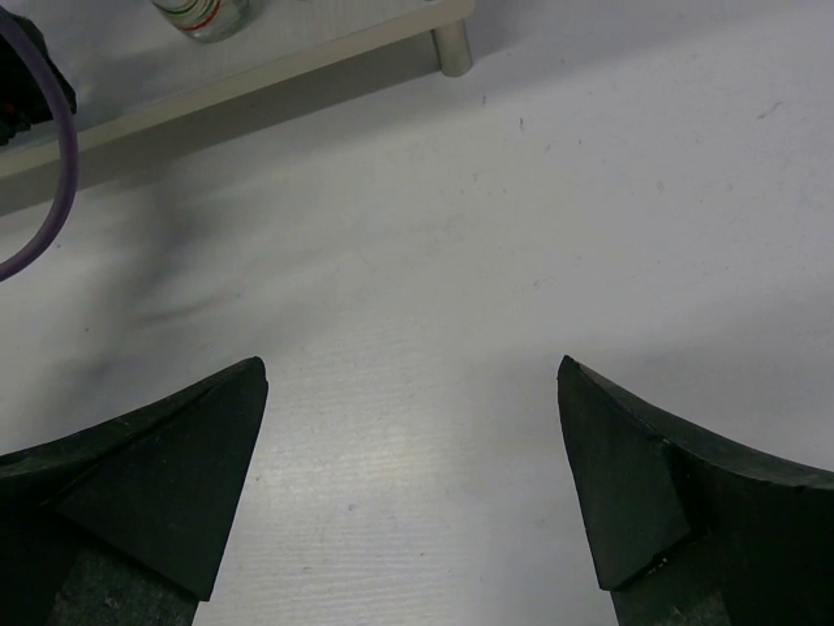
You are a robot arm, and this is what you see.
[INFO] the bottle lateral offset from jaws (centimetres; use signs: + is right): -14.8
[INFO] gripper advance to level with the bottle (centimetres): 28.6
